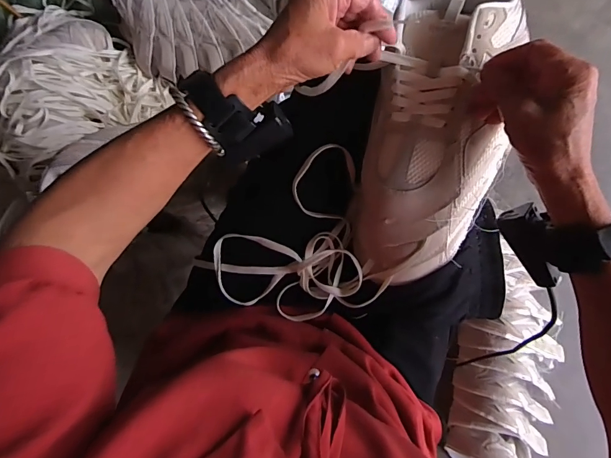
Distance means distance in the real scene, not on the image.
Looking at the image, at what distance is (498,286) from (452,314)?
7.2 centimetres

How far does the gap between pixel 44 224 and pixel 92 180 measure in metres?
0.041

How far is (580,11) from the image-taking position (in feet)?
3.126

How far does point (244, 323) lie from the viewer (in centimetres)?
42.0

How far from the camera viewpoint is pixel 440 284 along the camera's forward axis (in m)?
0.423

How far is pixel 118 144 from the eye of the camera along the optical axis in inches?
10.74

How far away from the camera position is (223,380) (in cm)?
27.5

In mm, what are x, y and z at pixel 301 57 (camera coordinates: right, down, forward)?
(-3, -126, 272)

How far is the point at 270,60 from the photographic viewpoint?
0.272m

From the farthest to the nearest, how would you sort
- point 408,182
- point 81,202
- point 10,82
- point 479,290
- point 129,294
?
1. point 10,82
2. point 129,294
3. point 479,290
4. point 408,182
5. point 81,202

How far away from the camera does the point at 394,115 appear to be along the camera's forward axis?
0.358 m

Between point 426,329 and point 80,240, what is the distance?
350mm

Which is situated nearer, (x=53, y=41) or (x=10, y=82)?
(x=10, y=82)

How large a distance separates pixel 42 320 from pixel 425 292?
0.356m

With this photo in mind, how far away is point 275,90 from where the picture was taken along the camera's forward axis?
0.952 ft

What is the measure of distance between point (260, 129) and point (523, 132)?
0.213 metres

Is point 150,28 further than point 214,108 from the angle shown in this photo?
Yes

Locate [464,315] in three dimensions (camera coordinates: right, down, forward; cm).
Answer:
(18.8, 10.2, 43.9)

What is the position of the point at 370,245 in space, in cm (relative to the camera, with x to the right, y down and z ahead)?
(7.0, 1.7, 40.2)

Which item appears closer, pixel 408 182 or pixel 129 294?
pixel 408 182

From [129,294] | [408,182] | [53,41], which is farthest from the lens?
[53,41]

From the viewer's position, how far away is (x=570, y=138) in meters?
0.269

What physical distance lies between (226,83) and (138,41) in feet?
2.775
